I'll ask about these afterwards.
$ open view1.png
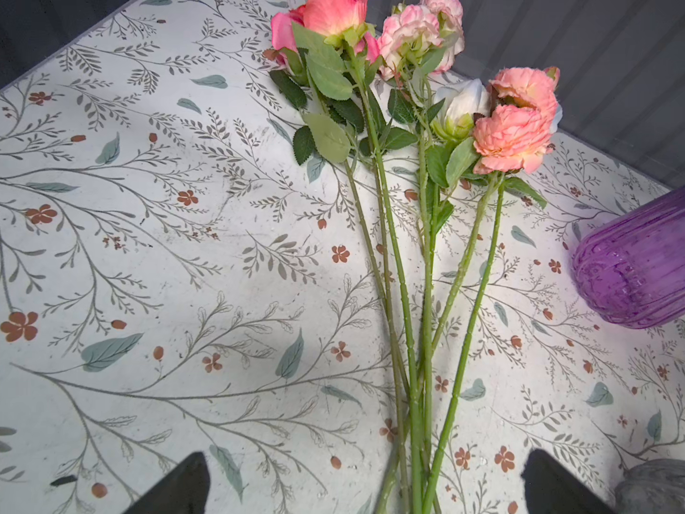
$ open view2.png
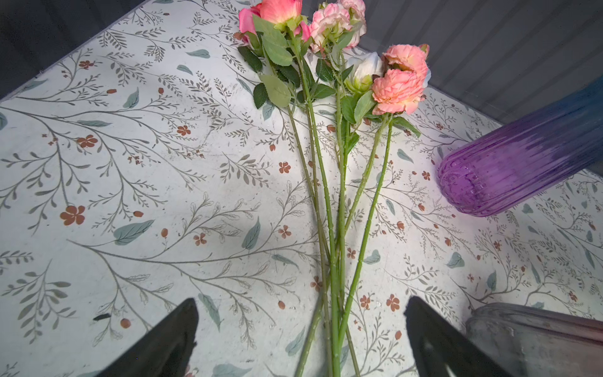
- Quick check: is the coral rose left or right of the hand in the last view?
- right
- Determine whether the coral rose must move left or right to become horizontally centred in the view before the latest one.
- left
